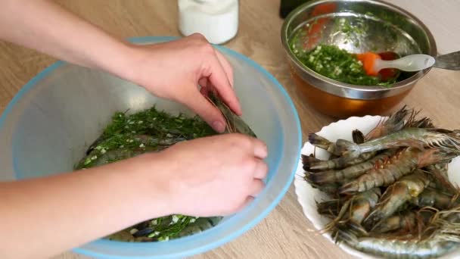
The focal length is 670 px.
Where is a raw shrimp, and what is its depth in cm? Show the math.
Location: (396, 169)
Edge pixels: (338, 190), (452, 154)
Apparent span = √((452 − 338)² + (190 − 154)²) = 120 px
True span ≈ 14.5 cm
Distance = focal length × true span ÷ apparent span = 670 × 14.5 ÷ 120 = 81.0 cm
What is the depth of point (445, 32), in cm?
104.6
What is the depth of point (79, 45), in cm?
76.3
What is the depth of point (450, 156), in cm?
81.9
